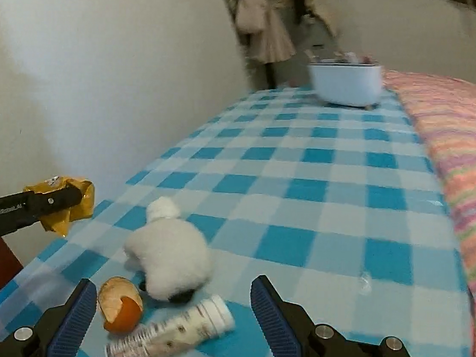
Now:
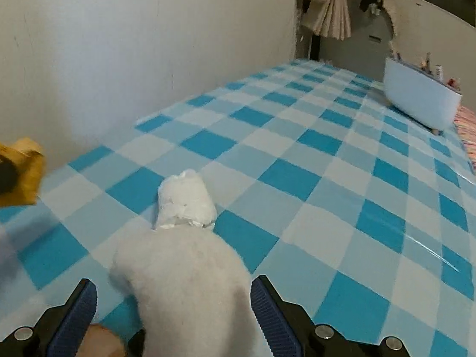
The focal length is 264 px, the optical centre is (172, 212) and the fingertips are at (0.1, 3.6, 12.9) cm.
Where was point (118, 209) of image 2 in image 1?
[123, 232]
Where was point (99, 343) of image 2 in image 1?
[121, 286]
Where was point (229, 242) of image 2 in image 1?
[192, 224]
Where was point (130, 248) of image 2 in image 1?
[130, 236]
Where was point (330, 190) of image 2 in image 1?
[264, 182]
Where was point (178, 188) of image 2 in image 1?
[155, 204]
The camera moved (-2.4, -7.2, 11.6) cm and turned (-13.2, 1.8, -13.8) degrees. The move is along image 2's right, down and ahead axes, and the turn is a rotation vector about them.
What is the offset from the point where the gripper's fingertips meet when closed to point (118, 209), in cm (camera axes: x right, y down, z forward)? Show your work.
In image 1: (123, 232)
Lens distortion: small
Without the rotation = (123, 232) rotated by (13.2, -1.8, 13.8) degrees = (118, 158)
Shift in y = 158 - 209 = -51 px
Pixels from centre = 158 - 212 = -54 px
Depth = (focal length * move down - pixels from centre * move ahead) / shift = (264 * (-7.2) - (-54) * 11.6) / (-51) = (-1900.8 - (-626.4)) / (-51) = -1274.4 / (-51) = 25.0 cm
Right of the camera = (x - centre x) * depth / focal length = (118 - 172) * 25.0 / 264 = -5.1 cm
Down from the camera = (y - centre y) * depth / focal length = (209 - 212) * 25.0 / 264 = -0.3 cm
From the fingertips = (right, down, depth) - fingertips = (-5.1, -0.3, 25.0) - (0.1, 3.6, 12.9) = (-5.2, -3.9, 12.1) cm
Between the fingers? no
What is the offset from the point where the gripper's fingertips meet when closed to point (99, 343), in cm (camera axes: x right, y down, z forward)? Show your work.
In image 1: (121, 286)
Lens distortion: too large to triangulate
Depth ≈ 12.5 cm
Right of the camera ≈ -3.9 cm
Down from the camera ≈ 7.0 cm
From the fingertips = (right, down, depth) - fingertips = (-3.9, 7.0, 12.5) - (0.1, 3.6, 12.9) = (-4.0, 3.4, -0.4) cm
Between the fingers? no
